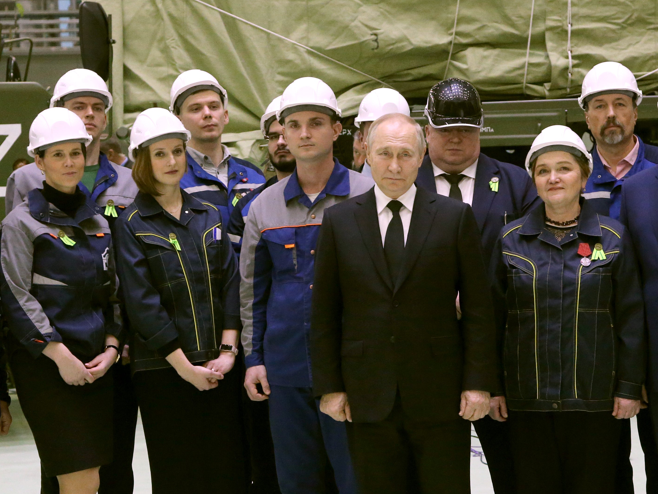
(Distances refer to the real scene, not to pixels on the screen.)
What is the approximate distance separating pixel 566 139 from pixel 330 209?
82 cm

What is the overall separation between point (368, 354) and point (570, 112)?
3632 millimetres

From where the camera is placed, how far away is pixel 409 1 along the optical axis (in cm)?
655

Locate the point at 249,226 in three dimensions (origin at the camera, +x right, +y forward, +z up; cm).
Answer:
(-28, 393, 7)

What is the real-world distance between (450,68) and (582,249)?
324cm

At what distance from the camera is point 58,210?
3.72 meters

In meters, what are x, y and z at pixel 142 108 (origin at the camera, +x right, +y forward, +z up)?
(-1.11, 6.59, 0.83)

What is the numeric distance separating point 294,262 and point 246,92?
2985mm

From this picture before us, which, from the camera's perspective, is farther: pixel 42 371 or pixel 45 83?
pixel 45 83

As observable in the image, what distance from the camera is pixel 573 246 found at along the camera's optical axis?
3.57 m

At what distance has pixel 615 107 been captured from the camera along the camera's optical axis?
4.13m

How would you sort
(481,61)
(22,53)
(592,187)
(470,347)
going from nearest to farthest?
1. (470,347)
2. (592,187)
3. (481,61)
4. (22,53)

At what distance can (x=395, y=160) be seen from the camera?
3481 millimetres

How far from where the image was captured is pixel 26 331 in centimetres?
358

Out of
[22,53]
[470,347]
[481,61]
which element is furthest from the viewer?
[22,53]

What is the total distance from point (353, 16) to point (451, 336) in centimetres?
355

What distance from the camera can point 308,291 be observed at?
3.82 meters

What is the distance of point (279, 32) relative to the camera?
261 inches

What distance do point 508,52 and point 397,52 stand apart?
0.68m

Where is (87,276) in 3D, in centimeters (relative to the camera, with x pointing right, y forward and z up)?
(-81, 370, -10)

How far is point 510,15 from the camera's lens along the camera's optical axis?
6.48 metres

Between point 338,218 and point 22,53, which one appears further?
point 22,53
